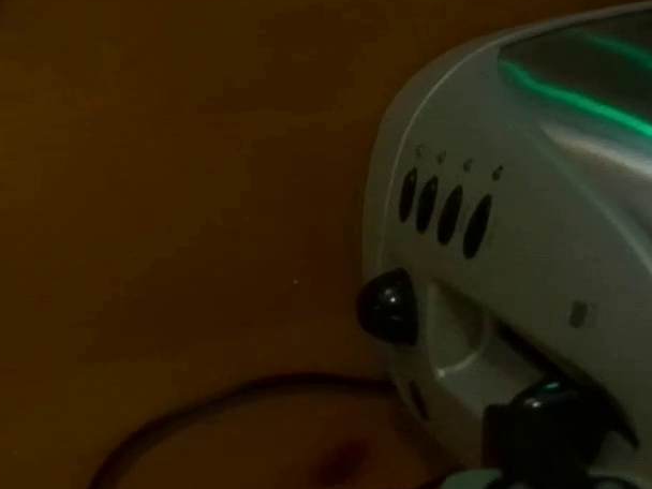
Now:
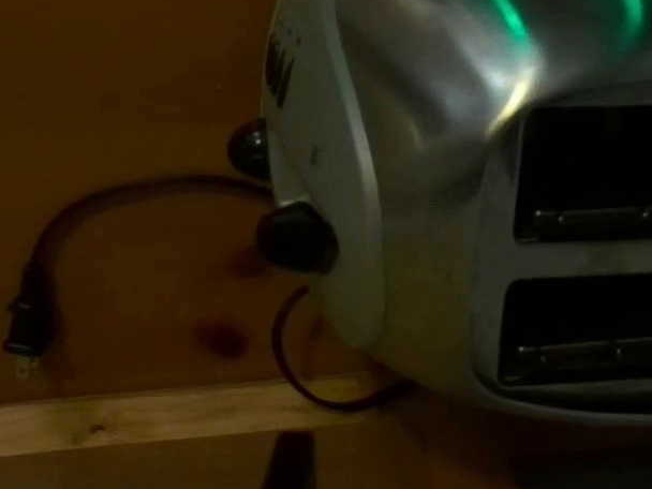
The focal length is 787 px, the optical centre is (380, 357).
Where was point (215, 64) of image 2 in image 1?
[289, 255]
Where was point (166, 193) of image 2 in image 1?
[238, 406]
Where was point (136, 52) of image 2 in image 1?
[200, 255]
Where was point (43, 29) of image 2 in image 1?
[91, 246]
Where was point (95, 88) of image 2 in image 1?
[153, 302]
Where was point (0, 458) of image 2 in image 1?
out of view
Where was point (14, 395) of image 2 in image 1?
out of view
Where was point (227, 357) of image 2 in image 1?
out of view
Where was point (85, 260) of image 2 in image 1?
out of view
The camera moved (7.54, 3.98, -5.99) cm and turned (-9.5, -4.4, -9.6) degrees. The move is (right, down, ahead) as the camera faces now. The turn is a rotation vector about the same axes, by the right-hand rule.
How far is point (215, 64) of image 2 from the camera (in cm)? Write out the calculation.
Same point in image 1: (289, 255)
Lens distortion: small
With the camera's turn undone = (289, 255) rotated by (9.5, 4.4, 9.6) degrees = (377, 110)
Disparity in x = 377 − 215 = 162 px
Pixels from centre = 377 − 380 = -3 px
Depth = (focal length × move right − pixels from centre × move ahead) / disparity = (787 × 7.54 − (-3) × (-5.99)) / 162 = (5933.98 − 17.97) / 162 = 5916.01 / 162 = 36.5 cm
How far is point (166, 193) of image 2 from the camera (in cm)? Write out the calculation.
Same point in image 1: (238, 406)
Lens distortion: small
With the camera's turn undone = (238, 406) rotated by (9.5, 4.4, 9.6) degrees = (304, 257)
Disparity in x = 304 − 166 = 138 px
Pixels from centre = 304 − 380 = -76 px
Depth = (focal length × move right − pixels from centre × move ahead) / disparity = (787 × 7.54 − (-76) × (-5.99)) / 138 = (5933.98 − 455.24) / 138 = 5478.74 / 138 = 39.7 cm
